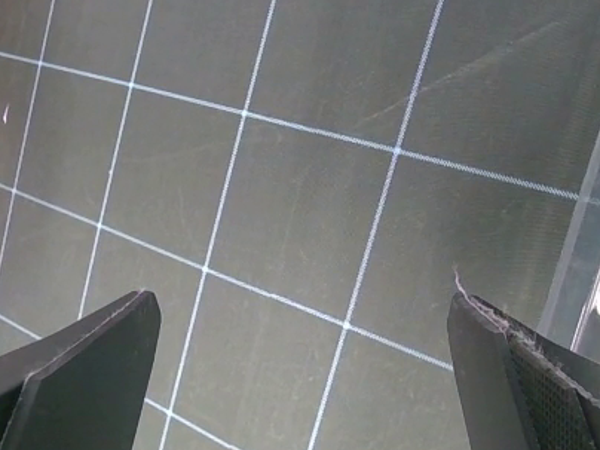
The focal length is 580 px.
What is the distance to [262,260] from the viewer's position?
0.378 metres

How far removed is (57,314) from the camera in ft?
1.533

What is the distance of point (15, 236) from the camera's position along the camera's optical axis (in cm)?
49.1

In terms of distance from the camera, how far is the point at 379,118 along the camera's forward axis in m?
0.341

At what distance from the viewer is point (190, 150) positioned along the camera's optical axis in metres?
0.406

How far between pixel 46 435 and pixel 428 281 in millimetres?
262

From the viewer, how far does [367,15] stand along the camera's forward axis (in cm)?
34.6

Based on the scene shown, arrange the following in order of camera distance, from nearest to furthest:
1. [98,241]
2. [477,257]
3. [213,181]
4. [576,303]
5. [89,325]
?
1. [89,325]
2. [576,303]
3. [477,257]
4. [213,181]
5. [98,241]

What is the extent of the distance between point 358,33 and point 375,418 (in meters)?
0.229

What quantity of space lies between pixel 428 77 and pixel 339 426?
0.213m

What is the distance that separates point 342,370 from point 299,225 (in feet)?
0.305

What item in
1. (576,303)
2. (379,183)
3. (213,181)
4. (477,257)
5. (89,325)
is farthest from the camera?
(213,181)

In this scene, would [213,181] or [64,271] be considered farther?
[64,271]

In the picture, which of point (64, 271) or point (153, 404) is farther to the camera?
point (64, 271)

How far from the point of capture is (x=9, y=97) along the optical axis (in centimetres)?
49.7

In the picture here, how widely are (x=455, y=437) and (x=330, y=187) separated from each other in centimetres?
16.0

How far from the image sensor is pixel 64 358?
96mm

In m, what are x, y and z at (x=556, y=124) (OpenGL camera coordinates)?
(0.132, 0.052, -0.296)

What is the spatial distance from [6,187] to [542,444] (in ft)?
1.648

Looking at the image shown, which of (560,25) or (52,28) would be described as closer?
(560,25)

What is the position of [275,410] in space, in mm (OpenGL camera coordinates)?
(-16, -119, -371)

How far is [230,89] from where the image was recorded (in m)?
0.391

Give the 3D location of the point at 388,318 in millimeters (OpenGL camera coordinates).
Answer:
(52, -54, -337)
